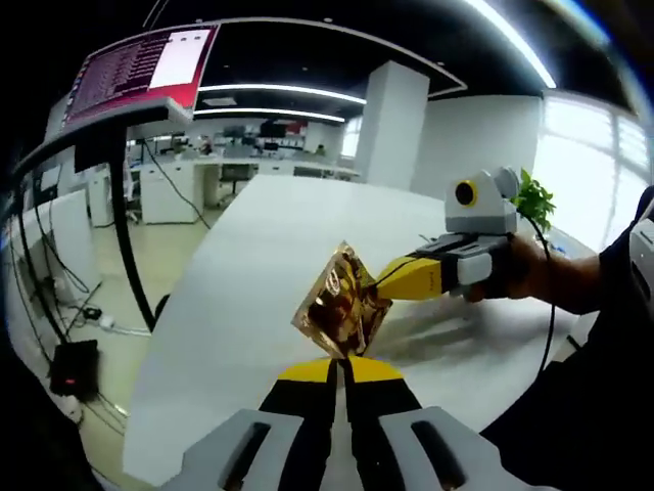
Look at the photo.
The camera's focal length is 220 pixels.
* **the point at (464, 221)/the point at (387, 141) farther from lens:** The point at (387, 141)
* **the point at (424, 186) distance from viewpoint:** 12ft
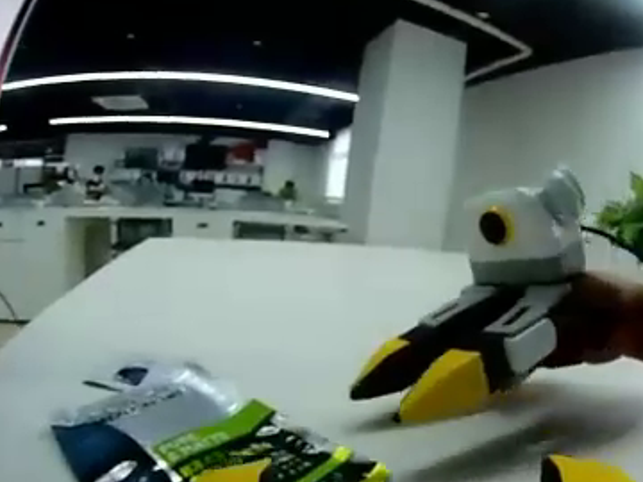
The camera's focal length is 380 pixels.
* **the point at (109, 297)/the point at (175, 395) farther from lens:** The point at (109, 297)
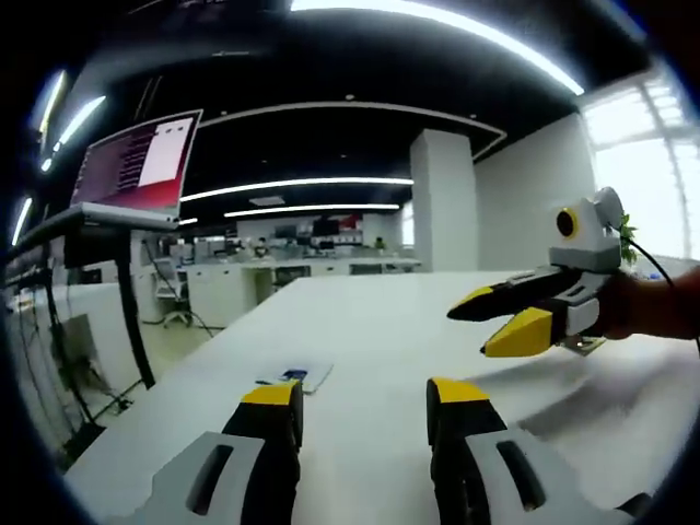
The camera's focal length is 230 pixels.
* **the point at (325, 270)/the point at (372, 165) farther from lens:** The point at (372, 165)
